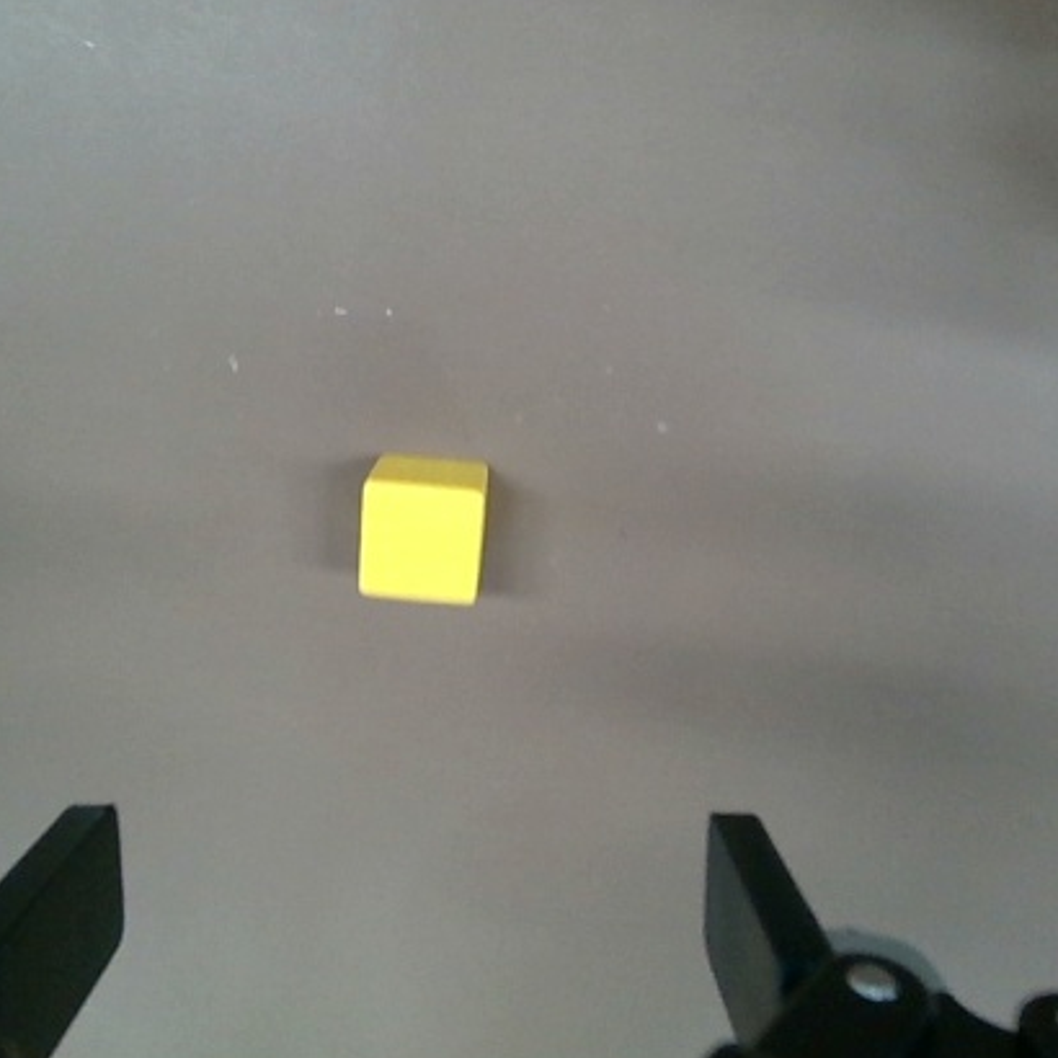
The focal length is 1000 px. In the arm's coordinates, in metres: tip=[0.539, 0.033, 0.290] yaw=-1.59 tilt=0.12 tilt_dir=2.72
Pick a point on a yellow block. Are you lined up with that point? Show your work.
Yellow block: at (421, 501)
Spot straight below the gripper: (486, 473)
Offset right in the image ≈ -0.025 m
Offset up in the image ≈ -0.006 m
Image right, in the arm's axes = (cos(yaw), sin(yaw)) = (cos(-1.59), sin(-1.59)) = (-0.019, -1.000)
Image up, in the arm's axes = (-sin(yaw), cos(yaw)) = (1.000, -0.019)
Move = offset right * image right + offset up * image up = -0.025 * (-0.019, -1.000) + (-0.006) * (1.000, -0.019) = (-0.006, 0.025) m
Target = tip + move = (0.539, 0.033) + (-0.006, 0.025) = (0.533, 0.058) m
Distance to move = sqrt((-0.006)^2 + 0.025^2) = 0.026 m
Lined up (within 0.02 m)? 0.026 >= 0.02, so no
